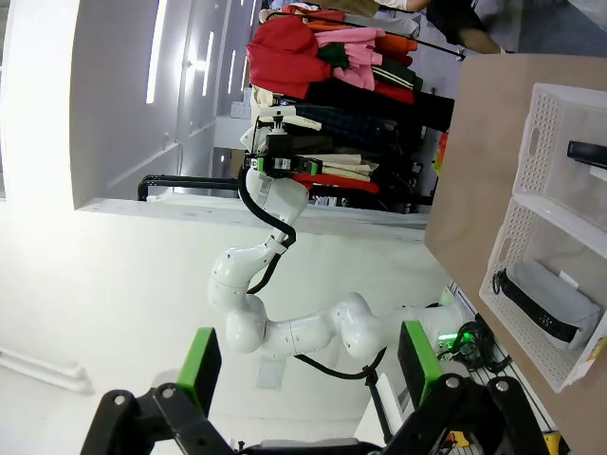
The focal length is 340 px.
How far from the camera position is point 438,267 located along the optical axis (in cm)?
213.8

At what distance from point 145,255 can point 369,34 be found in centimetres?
176.2

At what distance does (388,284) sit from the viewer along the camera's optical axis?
2144 millimetres

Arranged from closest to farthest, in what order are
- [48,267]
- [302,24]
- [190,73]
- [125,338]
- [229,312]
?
1. [229,312]
2. [302,24]
3. [48,267]
4. [125,338]
5. [190,73]

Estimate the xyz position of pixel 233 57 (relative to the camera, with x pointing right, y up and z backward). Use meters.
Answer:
(-1.221, 3.058, -5.350)

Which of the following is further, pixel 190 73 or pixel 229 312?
pixel 190 73

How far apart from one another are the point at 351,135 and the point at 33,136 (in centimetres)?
189.9

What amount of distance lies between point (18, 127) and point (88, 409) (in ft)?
7.31

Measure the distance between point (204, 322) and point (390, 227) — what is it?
4.428ft

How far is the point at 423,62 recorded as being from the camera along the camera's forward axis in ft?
9.39

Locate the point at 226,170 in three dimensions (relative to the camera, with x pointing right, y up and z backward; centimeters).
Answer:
(-140.9, 114.4, -603.9)

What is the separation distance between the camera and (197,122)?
4536 millimetres

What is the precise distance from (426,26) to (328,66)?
2002 mm

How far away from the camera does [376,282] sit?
6.962 feet

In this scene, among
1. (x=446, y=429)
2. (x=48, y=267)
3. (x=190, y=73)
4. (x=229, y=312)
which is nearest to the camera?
(x=446, y=429)

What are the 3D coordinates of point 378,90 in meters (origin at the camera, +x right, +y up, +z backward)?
(0.402, 0.768, -1.709)

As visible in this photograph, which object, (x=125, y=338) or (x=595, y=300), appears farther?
(x=125, y=338)

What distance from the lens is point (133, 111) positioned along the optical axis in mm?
2443

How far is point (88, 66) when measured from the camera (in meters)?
1.61

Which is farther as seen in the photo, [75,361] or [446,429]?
[75,361]

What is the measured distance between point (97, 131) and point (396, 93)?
6.184 feet

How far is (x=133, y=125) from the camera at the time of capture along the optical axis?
2.49m

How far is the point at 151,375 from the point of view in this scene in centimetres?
227.0
